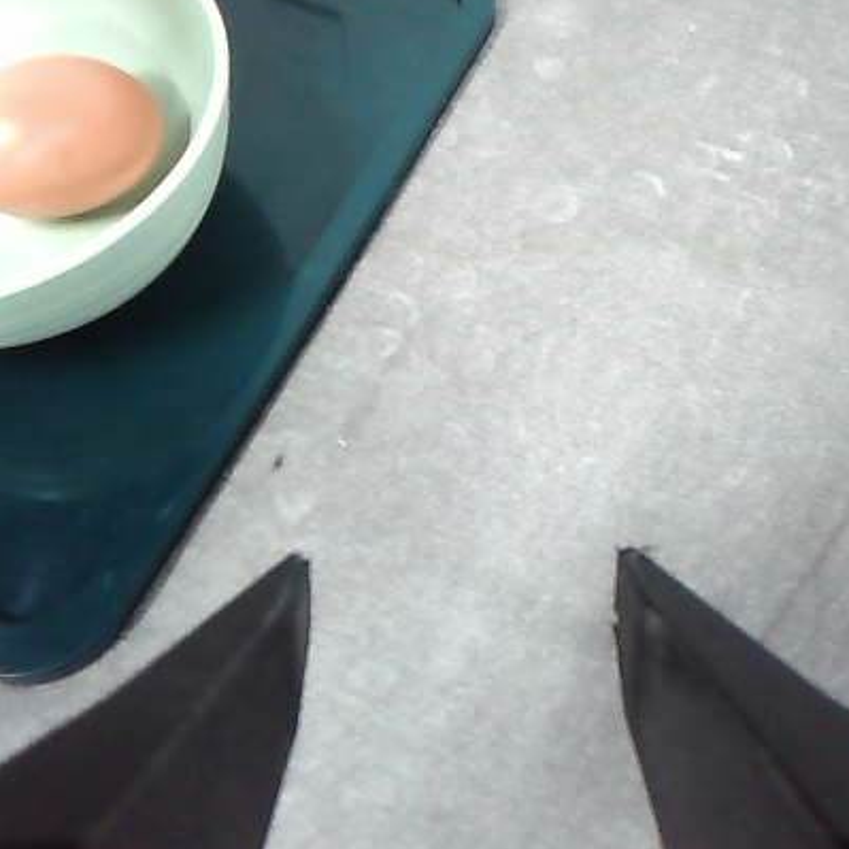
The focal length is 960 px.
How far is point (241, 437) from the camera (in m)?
0.258
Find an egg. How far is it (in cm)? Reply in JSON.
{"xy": [54, 132], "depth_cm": 25.8}
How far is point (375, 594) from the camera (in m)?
0.242
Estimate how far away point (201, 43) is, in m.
0.254
